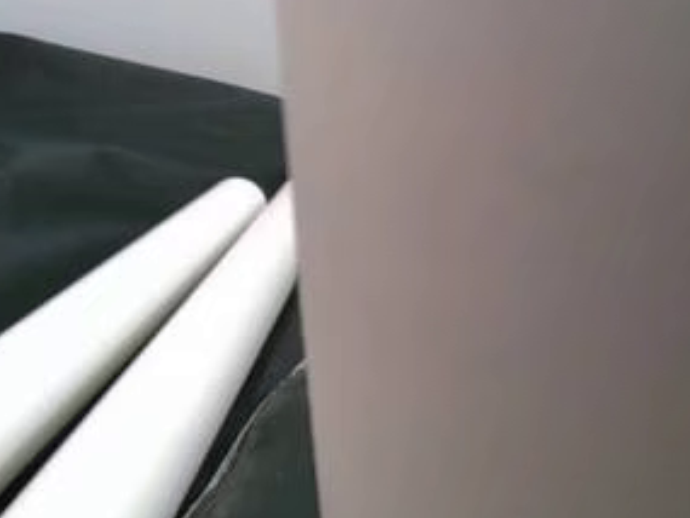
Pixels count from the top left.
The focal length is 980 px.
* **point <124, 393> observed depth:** 25.7 cm
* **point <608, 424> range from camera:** 4.7 cm
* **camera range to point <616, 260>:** 4.4 cm
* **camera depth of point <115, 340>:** 28.2 cm
